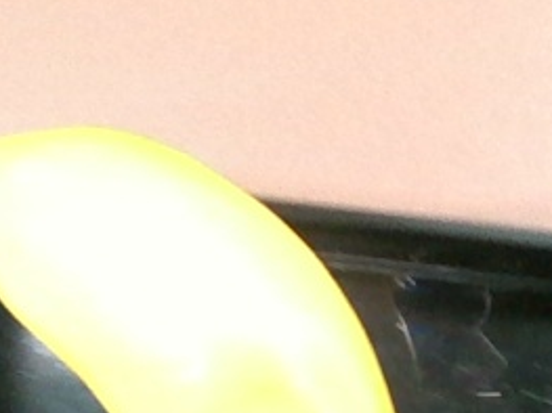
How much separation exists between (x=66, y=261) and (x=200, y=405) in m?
0.025

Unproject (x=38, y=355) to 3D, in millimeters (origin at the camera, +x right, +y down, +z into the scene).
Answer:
(-85, 54, 302)

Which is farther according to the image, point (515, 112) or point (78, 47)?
point (78, 47)

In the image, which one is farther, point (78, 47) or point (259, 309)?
point (78, 47)

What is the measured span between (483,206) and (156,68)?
125 millimetres

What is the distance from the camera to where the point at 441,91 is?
0.936 feet

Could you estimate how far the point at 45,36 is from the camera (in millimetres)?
314

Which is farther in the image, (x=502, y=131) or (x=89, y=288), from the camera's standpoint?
(x=502, y=131)

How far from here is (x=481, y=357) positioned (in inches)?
10.69

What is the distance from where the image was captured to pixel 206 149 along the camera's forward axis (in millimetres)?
299

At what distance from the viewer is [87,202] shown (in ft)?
0.358

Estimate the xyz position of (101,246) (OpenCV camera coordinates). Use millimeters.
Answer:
(-22, 5, 107)

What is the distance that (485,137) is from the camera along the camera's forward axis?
281mm

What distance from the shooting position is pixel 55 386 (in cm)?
30.0

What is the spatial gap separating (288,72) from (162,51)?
0.149 feet

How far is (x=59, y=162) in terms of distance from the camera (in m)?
0.113

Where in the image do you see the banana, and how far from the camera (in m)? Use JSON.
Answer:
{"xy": [238, 384], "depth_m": 0.103}

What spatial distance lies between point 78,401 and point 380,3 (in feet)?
0.581
